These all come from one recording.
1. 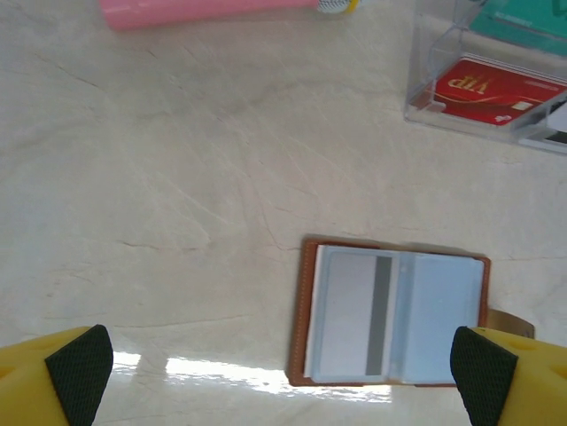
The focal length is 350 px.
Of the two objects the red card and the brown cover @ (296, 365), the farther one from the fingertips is the red card.
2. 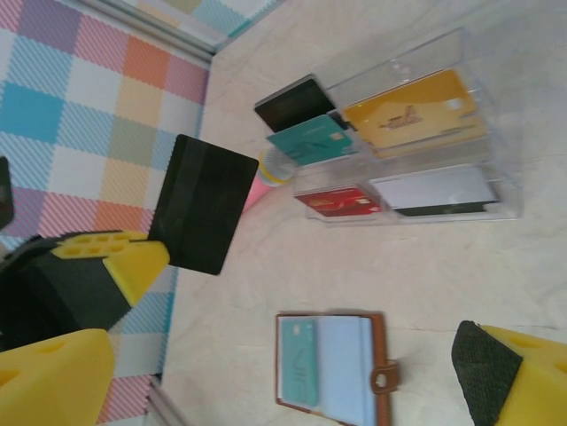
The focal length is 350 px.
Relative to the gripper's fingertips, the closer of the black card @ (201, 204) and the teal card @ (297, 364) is the black card.
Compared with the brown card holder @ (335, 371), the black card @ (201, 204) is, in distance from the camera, closer.
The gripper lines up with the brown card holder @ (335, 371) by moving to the right.
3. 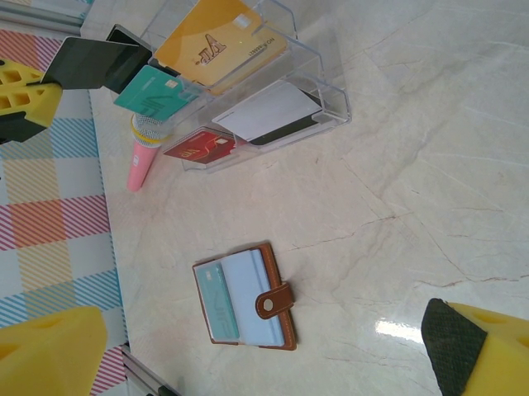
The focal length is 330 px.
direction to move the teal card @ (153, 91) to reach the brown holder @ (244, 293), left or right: right
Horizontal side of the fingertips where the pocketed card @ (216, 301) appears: left
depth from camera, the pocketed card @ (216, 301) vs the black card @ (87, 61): farther
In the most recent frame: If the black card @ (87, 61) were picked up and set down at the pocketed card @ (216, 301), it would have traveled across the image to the right.
